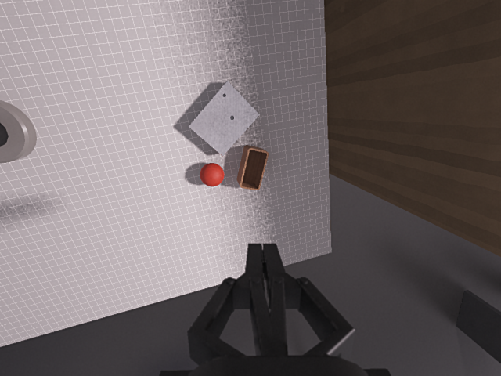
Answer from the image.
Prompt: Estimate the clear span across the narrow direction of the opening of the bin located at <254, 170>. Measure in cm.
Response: Roughly 3.2 cm

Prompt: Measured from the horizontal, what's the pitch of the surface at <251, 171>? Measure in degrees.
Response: Roughly 1 deg

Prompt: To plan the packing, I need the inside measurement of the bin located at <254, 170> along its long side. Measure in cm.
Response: Roughly 6.8 cm

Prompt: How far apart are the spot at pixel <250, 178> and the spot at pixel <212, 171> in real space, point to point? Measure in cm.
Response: Roughly 8.7 cm

